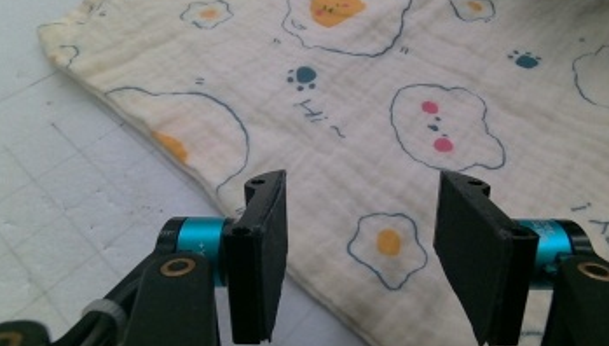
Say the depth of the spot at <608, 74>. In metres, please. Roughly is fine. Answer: 0.19 m.
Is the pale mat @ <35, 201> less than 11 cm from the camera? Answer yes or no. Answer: No.
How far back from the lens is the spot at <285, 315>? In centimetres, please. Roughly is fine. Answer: 12 cm.
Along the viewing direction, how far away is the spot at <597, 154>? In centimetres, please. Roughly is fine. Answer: 16 cm.
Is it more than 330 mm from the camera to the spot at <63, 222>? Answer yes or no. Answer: No.
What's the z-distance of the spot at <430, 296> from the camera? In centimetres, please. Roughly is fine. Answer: 13 cm.
